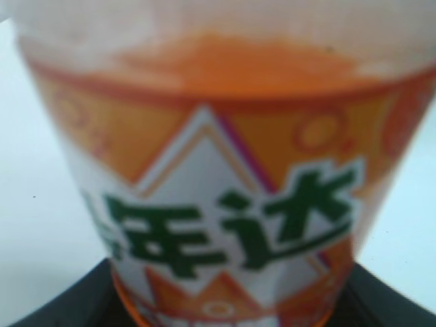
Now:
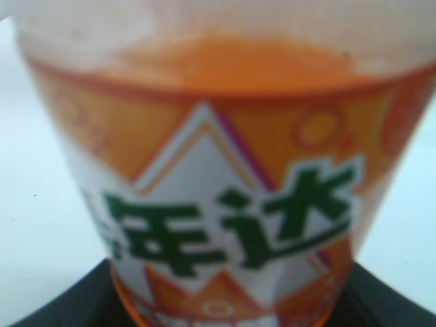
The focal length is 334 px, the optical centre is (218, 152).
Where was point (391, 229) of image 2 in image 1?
[391, 229]
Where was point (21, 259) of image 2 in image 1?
[21, 260]
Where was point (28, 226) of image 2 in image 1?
[28, 227]
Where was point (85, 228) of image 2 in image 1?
[85, 229]
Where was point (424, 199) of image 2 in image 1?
[424, 199]
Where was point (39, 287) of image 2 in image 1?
[38, 288]
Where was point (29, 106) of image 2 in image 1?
[29, 108]
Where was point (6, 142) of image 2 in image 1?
[6, 144]
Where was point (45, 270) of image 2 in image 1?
[44, 271]
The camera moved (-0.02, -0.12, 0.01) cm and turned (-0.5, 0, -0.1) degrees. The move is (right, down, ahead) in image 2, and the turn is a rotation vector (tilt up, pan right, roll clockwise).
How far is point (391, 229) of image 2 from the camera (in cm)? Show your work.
In image 1: (391, 229)
Lens distortion: small
Without the rotation = (391, 229) rotated by (0.5, 0, 0.1) degrees = (391, 226)
Parallax in y = 226 - 229 = -3 px, too small to triangulate
Estimated depth ≈ 20.2 cm
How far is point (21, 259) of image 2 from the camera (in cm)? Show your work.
In image 1: (21, 260)
Lens distortion: small
Without the rotation = (21, 260) rotated by (0.5, 0, 0.1) degrees = (21, 256)
Parallax in y = 256 - 259 = -3 px, too small to triangulate
Estimated depth ≈ 18.6 cm
